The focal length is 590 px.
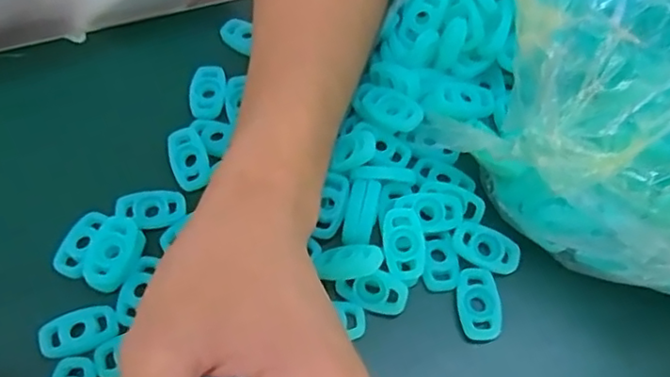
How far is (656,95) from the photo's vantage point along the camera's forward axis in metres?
0.220

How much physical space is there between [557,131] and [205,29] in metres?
0.253

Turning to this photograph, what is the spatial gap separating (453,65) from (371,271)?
12.1 centimetres

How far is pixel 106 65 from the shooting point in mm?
379

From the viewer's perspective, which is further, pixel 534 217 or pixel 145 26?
pixel 145 26

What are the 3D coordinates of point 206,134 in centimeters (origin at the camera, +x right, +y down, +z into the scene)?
(-6.6, -2.8, 30.5)

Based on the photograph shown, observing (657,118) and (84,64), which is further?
(84,64)

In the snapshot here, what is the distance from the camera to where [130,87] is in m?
0.383

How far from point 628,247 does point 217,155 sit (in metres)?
0.193

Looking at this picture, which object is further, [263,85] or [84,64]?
[84,64]

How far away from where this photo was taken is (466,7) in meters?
0.304

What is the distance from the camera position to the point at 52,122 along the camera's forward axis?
1.183 feet

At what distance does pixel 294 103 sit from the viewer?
25.0cm

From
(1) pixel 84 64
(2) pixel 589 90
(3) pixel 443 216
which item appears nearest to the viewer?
(2) pixel 589 90

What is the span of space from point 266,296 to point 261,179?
0.051m

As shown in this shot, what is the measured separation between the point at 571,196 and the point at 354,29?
127 millimetres

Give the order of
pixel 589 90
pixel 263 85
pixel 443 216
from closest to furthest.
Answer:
pixel 589 90 → pixel 263 85 → pixel 443 216

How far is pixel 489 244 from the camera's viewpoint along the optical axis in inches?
11.01

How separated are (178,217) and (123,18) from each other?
0.455ft

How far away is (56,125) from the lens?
0.362 meters

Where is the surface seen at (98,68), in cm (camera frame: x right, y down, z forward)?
(-15.0, -7.6, 37.7)

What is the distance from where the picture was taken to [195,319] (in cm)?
19.1

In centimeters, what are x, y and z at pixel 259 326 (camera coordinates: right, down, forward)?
(-2.4, 4.3, 18.7)
